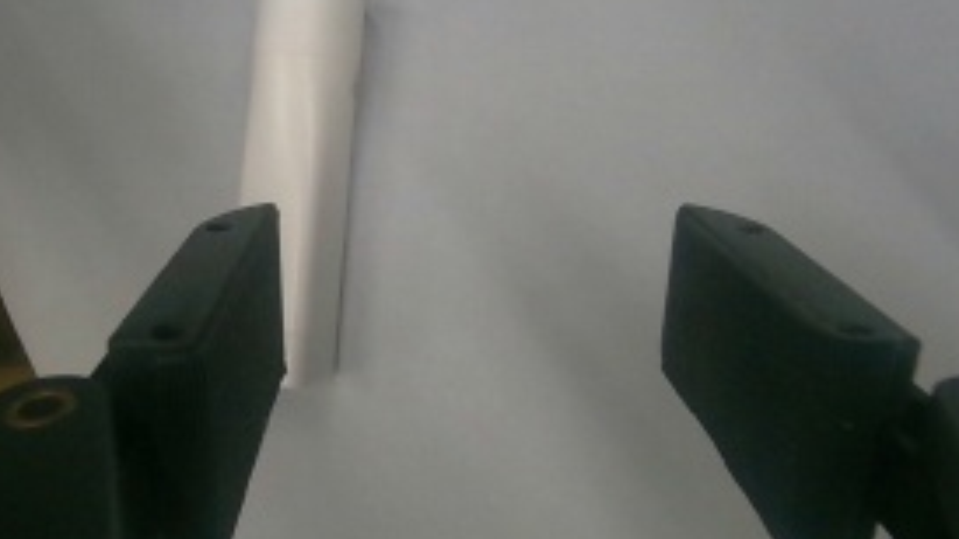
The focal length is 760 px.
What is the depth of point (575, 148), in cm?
16.4
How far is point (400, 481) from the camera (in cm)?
16.8
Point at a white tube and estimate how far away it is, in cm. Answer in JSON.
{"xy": [309, 1], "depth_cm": 16.0}
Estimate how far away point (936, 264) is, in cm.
14.2
